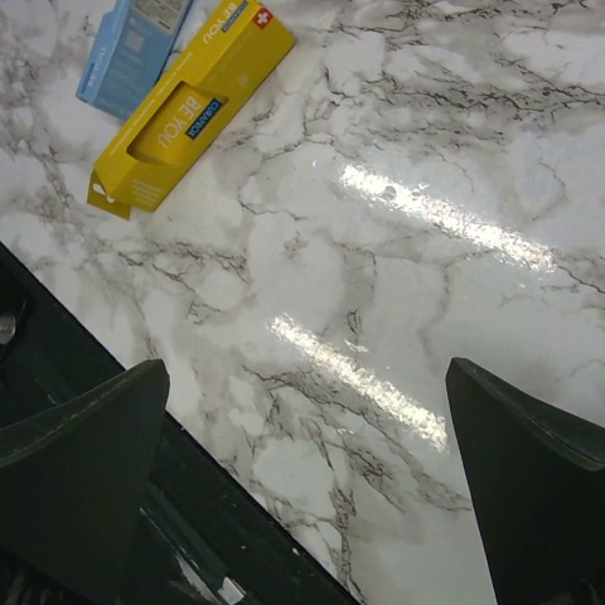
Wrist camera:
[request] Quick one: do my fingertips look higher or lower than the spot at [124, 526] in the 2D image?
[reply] higher
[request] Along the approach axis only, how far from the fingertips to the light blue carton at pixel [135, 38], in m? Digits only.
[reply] 0.294
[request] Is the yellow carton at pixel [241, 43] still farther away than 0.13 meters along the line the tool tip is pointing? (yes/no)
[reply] yes
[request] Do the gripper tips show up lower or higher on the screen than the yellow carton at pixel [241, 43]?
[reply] lower
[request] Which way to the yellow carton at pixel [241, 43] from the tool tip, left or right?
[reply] left
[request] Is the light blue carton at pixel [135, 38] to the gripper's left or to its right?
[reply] left
